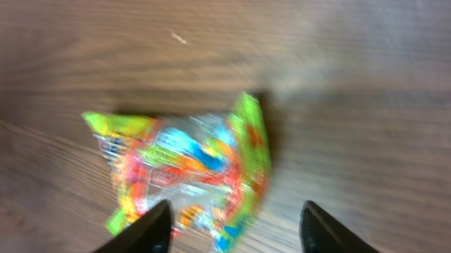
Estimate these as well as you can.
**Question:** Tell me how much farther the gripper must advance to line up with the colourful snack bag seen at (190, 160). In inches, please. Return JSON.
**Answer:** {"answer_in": 2.9}

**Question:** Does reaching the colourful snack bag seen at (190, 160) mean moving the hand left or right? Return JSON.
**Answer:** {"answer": "left"}

